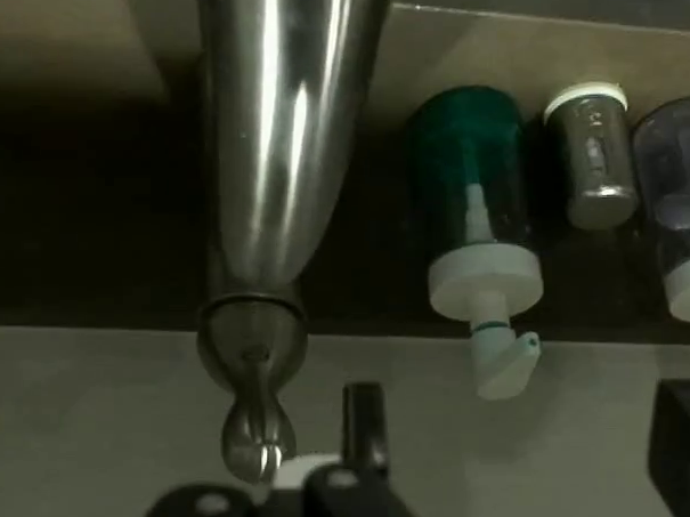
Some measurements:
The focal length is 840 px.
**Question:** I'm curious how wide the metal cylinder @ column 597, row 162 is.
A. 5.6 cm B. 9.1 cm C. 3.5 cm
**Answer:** C.

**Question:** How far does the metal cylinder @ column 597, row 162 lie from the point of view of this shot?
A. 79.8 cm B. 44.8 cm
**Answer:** B.

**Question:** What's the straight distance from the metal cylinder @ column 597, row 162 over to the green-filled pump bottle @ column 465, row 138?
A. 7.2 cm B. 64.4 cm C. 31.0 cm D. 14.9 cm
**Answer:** A.

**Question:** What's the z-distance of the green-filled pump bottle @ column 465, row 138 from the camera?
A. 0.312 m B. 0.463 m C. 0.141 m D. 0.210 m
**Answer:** B.

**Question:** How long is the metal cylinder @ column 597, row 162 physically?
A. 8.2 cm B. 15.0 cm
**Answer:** A.

